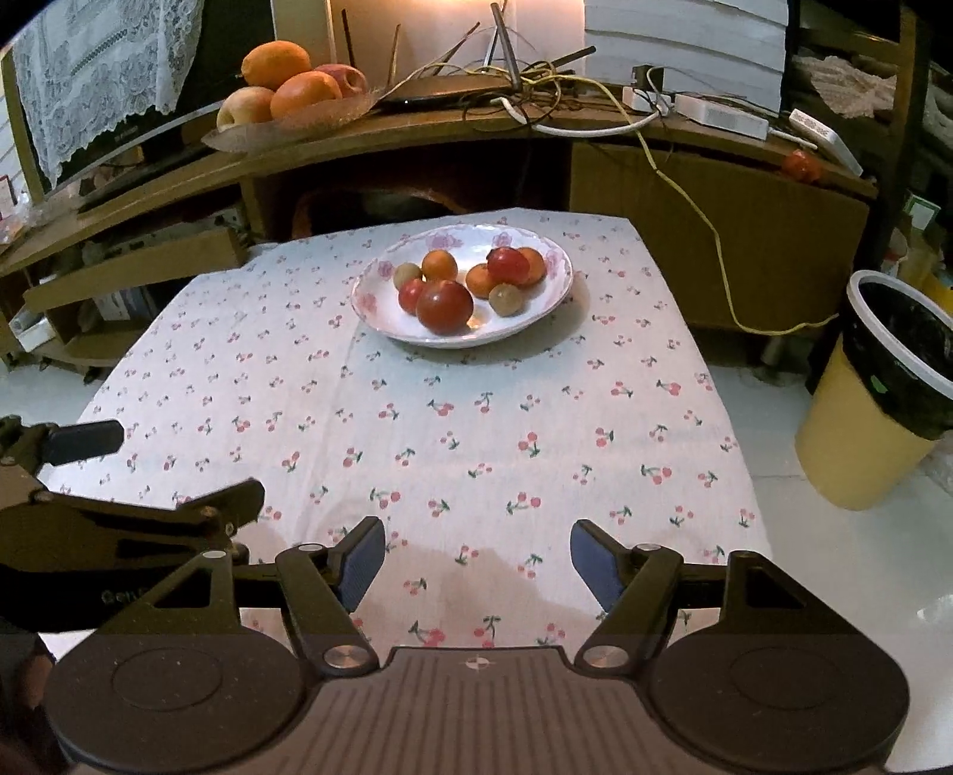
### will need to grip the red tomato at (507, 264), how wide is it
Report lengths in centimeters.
3.4 centimetres

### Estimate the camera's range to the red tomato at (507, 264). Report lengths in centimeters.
32.5 centimetres

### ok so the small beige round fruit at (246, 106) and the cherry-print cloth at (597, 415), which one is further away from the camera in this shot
the small beige round fruit

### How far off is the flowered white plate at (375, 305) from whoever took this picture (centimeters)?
34.9 centimetres

